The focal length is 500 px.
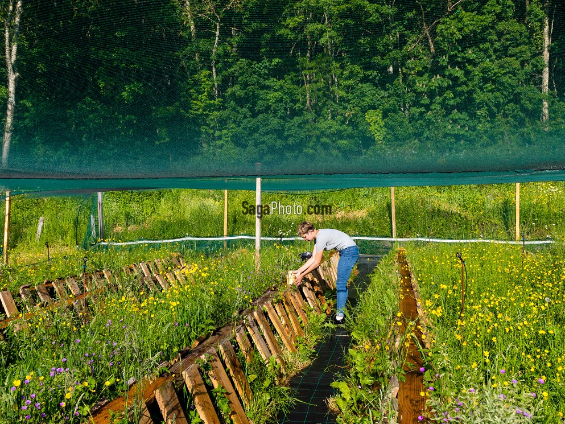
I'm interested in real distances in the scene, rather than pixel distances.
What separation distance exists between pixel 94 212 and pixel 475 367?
11.2 meters

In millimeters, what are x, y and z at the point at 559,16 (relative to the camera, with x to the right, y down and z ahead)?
(2641, -1860, 4741)

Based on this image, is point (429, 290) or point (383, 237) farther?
point (383, 237)

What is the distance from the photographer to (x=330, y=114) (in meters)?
5.37

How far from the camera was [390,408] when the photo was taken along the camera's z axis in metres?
2.10

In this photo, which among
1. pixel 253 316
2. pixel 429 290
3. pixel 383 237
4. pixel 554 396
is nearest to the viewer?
pixel 554 396

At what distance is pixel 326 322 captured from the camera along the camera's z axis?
5819 mm

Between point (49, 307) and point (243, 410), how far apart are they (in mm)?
2304

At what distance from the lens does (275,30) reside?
4.73 metres

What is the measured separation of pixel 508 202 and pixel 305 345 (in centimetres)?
994

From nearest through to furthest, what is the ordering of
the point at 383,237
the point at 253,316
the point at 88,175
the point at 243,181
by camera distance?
the point at 253,316 → the point at 88,175 → the point at 243,181 → the point at 383,237

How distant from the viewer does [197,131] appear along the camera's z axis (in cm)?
568

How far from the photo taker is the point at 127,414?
2305mm

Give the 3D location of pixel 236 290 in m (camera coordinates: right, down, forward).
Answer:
(-0.40, 0.70, 4.45)

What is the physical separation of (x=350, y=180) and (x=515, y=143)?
2.70 metres

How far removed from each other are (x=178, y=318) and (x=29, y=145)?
3059 millimetres

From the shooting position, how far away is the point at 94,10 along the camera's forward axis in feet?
14.2

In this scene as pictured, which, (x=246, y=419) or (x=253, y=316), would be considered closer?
(x=246, y=419)

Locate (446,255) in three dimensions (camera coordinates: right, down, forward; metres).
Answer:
(2.52, 0.67, 7.64)

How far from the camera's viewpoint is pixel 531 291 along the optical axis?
5.04 m

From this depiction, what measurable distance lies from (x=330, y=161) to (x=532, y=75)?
7.71 feet

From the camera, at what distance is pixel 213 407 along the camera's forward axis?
2793 mm

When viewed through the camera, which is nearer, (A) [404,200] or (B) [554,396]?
(B) [554,396]
